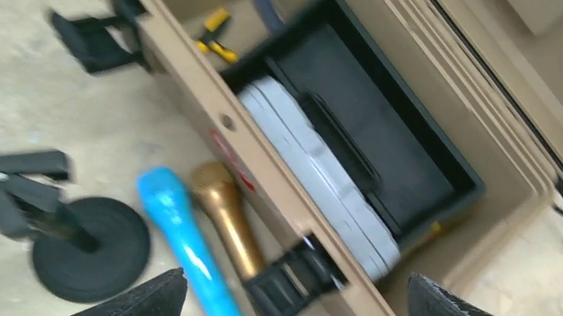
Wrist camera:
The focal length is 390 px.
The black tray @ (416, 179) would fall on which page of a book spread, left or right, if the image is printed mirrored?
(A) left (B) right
(A) left
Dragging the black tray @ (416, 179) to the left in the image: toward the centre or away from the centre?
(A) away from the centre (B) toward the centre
(B) toward the centre
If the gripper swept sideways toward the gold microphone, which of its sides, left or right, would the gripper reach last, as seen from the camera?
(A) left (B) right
(A) left
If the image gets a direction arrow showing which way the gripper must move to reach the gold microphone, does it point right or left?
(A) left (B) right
(A) left
